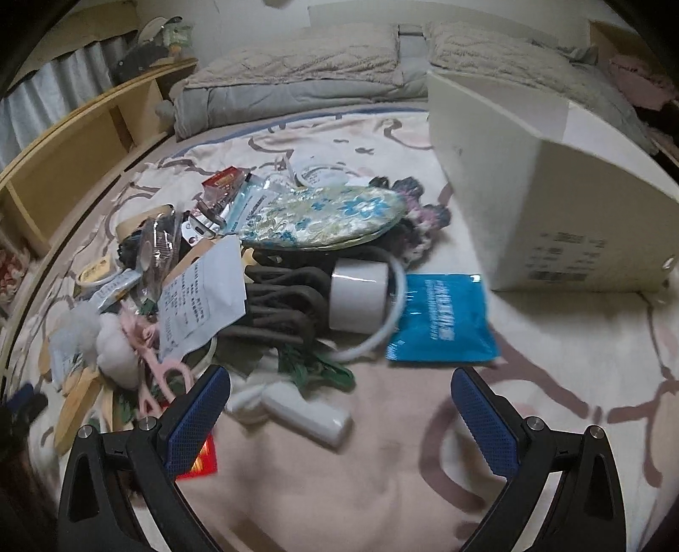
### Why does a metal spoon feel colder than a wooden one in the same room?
Metal conducts heat away from your hand faster than wood does.

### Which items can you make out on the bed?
There is a white box, a blue packet, pink-handled scissors, a coiled dark cable, a shiny floral pouch and a pile of other small items.

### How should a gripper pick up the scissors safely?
By the handles, keeping clear of the blades

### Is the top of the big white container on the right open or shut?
Open

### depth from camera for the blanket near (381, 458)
11.6 centimetres

